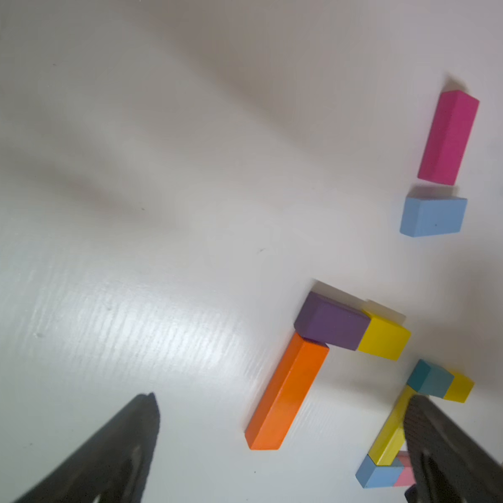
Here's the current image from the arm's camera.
> How long is the orange block at column 298, row 367 from one end to the other, in millimetres? Format: JSON
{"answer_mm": 90}
> 40 mm of clearance, enough for the magenta block at column 457, row 105? Format: JSON
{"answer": true}
> What's the as-the-crow-flies distance from the light blue block at column 432, row 217 to the purple block at column 329, row 322, in millimetres? Format: JSON
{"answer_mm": 115}
> How wide do my fingers need to spread to hold the orange block at column 298, row 367, in millimetres? Format: JSON
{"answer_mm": 31}
> What distance separates the magenta block at column 457, row 105 from the orange block at column 298, row 367, in millimetres? Format: JSON
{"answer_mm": 212}
> how wide the purple block at column 329, row 322 is, in millimetres? Format: JSON
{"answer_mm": 30}
> Width across the light blue block at column 432, row 217, please. I need it in millimetres. Format: JSON
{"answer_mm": 28}
